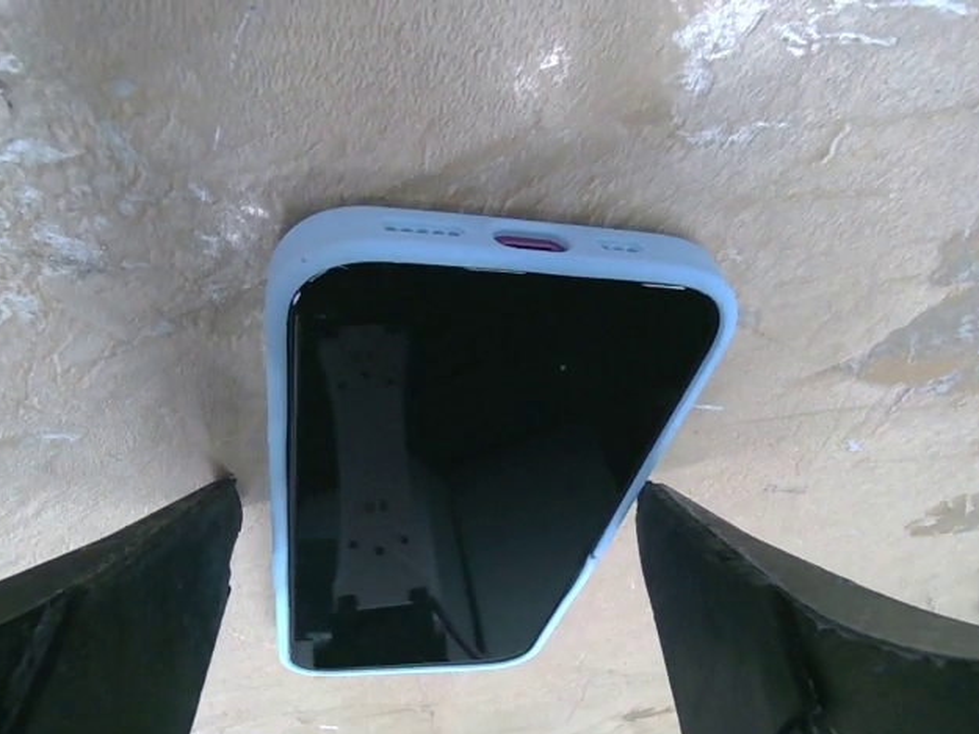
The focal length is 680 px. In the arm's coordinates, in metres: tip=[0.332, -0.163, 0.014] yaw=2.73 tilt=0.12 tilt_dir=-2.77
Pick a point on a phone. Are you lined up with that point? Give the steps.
Phone: pixel (494, 351)
Spot straight below the gripper: (437, 491)
Offset right in the image: about 0.010 m
Offset up in the image: about 0.049 m
Image right, in the arm's axes = (cos(yaw), sin(yaw)) = (cos(2.73), sin(2.73)) = (-0.916, 0.400)
Image up, in the arm's axes = (-sin(yaw), cos(yaw)) = (-0.400, -0.916)
Move = offset right * image right + offset up * image up = 0.010 * (-0.916, 0.400) + 0.049 * (-0.400, -0.916) = (-0.029, -0.041) m
Goal = tip + move = (0.332, -0.163) + (-0.029, -0.041) = (0.303, -0.204) m
Length of the move = sqrt((-0.029)^2 + (-0.041)^2) = 0.050 m
Lined up (within 0.02 m)? 0.050 >= 0.02, so no
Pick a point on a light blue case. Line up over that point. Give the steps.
Light blue case: pixel (350, 235)
Spot straight below the gripper: (437, 491)
Offset right in the image: about -0.010 m
Offset up in the image: about 0.071 m
Image right, in the arm's axes = (cos(yaw), sin(yaw)) = (cos(2.73), sin(2.73)) = (-0.916, 0.400)
Image up, in the arm's axes = (-sin(yaw), cos(yaw)) = (-0.400, -0.916)
Move = offset right * image right + offset up * image up = -0.010 * (-0.916, 0.400) + 0.071 * (-0.400, -0.916) = (-0.019, -0.069) m
Goal = tip + move = (0.332, -0.163) + (-0.019, -0.069) = (0.313, -0.232) m
Length of the move = sqrt((-0.019)^2 + (-0.069)^2) = 0.072 m
Lined up to begin with (within 0.02 m)? 0.072 >= 0.02, so no
